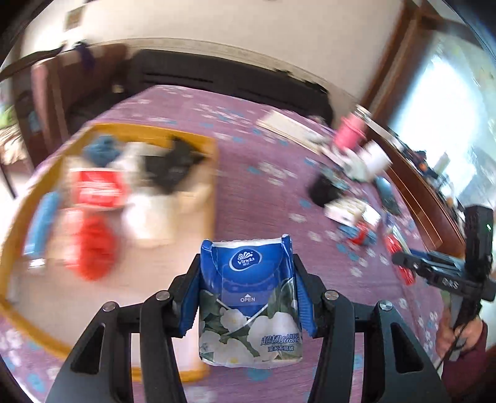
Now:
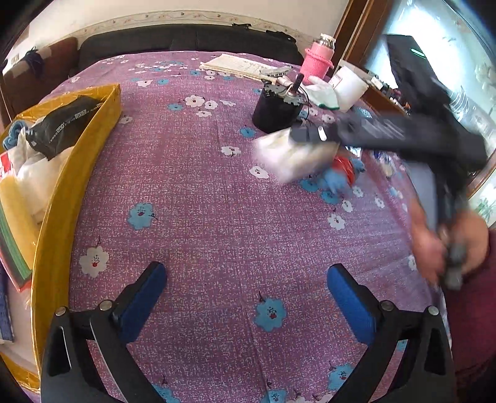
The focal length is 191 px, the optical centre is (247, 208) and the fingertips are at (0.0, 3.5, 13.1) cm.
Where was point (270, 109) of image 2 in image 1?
[323, 190]
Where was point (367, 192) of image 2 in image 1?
[377, 254]
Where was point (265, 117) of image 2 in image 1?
[318, 194]
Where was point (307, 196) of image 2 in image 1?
[340, 254]
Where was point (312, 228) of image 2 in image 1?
[342, 275]
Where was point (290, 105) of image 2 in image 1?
[337, 188]
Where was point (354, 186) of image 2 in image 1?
[369, 249]
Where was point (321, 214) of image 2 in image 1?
[347, 266]
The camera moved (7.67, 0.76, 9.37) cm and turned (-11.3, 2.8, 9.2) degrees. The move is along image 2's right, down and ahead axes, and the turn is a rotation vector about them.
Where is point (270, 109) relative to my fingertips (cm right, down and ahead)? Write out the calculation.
In image 1: (323, 190)
Lens distortion: too large to triangulate
Depth: about 21.3 cm
Right of the camera: about 2.9 cm
Down from the camera: about -12.3 cm
From the fingertips = (right, down, depth) - fingertips = (2.9, -12.3, 21.3) - (0.0, 3.5, 13.1) = (2.9, -15.8, 8.2) cm
If I closed now, would that point be between the fingertips? no
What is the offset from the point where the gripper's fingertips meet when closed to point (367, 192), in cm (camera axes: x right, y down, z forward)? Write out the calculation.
In image 1: (377, 254)
Lens distortion: too large to triangulate
Depth: about 22.3 cm
Right of the camera: about 16.5 cm
Down from the camera: about -2.2 cm
From the fingertips = (right, down, depth) - fingertips = (16.5, -2.2, 22.3) - (0.0, 3.5, 13.1) = (16.5, -5.7, 9.2) cm
If I closed now, would that point be between the fingertips? no
